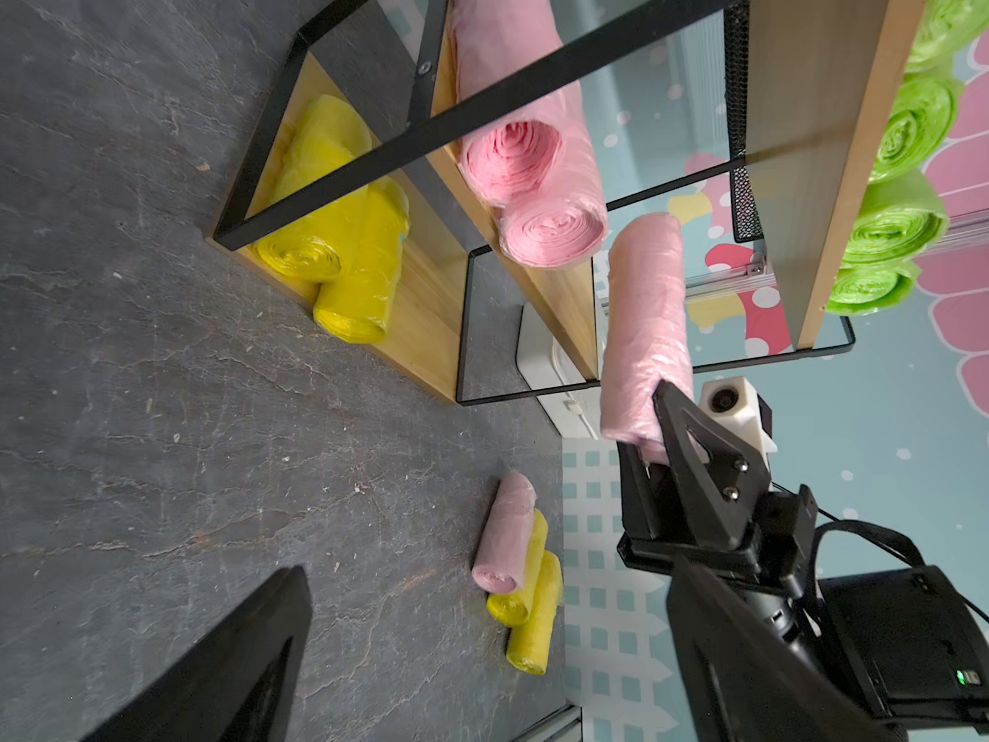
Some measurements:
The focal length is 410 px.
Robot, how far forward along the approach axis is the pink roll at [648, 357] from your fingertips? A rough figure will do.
~14 cm

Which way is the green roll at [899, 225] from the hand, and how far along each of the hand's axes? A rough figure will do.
right 24 cm, up 5 cm and forward 18 cm

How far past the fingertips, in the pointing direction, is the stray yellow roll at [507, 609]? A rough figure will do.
~24 cm

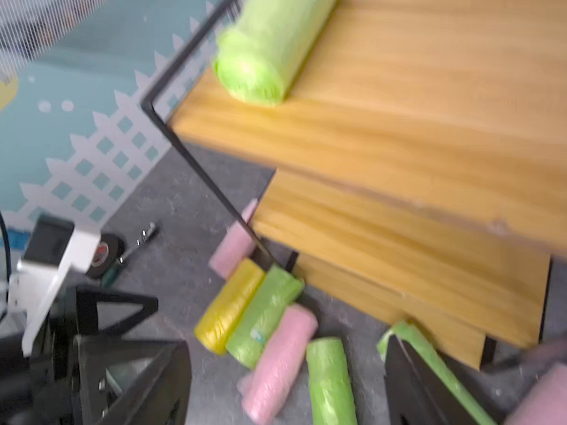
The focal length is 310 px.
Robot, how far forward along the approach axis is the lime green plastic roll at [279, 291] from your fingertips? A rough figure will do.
~29 cm

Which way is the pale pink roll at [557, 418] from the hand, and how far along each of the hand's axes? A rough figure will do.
right 28 cm, down 26 cm and forward 13 cm

